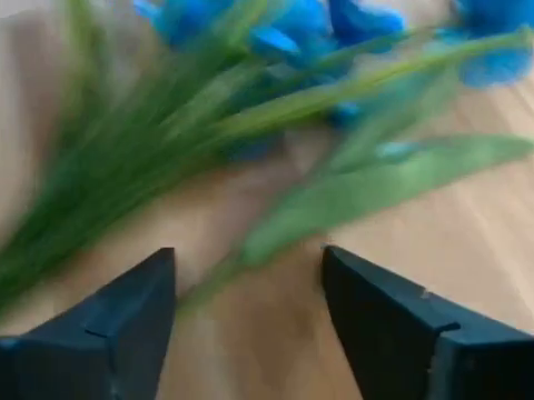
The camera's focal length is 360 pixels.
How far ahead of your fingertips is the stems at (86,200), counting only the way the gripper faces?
Approximately 1.0 cm
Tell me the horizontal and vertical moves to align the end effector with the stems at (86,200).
Left by 5.3 cm and up by 1.6 cm
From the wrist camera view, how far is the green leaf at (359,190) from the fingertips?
Approximately 3.7 cm
